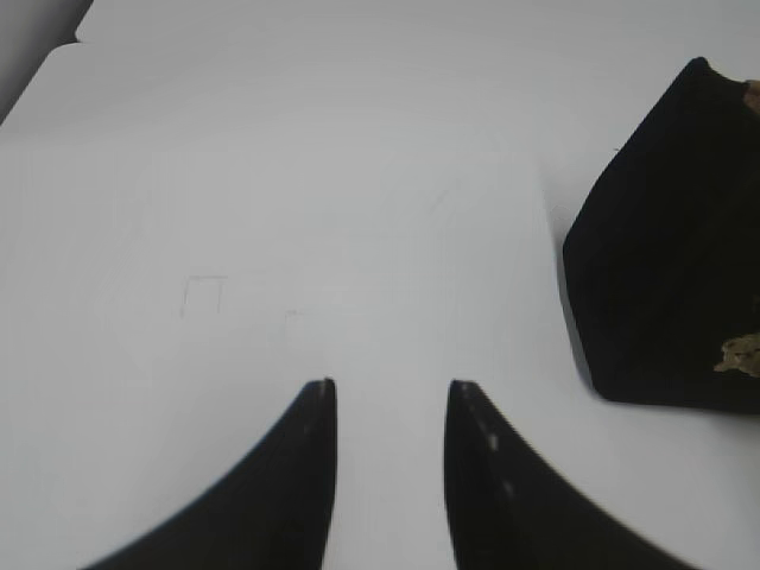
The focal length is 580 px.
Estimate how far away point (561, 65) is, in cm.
59.0
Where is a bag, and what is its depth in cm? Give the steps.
Pixel: (665, 273)
Edge pixels: (659, 99), (659, 406)
Size in pixels = 406 − 99 = 307 px
Physical size ≈ 18.1 cm
Depth = focal length × physical size ÷ size in pixels = 580 × 18.1 ÷ 307 = 34.2 cm
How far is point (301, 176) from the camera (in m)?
0.459
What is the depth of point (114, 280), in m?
0.381
